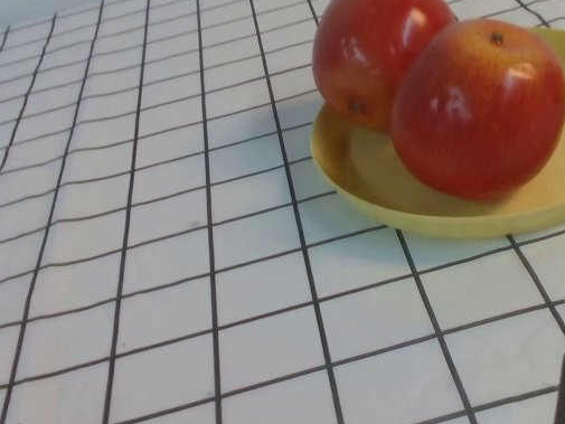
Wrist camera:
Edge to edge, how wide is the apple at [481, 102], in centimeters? About 8 centimeters.
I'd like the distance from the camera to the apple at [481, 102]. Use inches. About 11 inches.
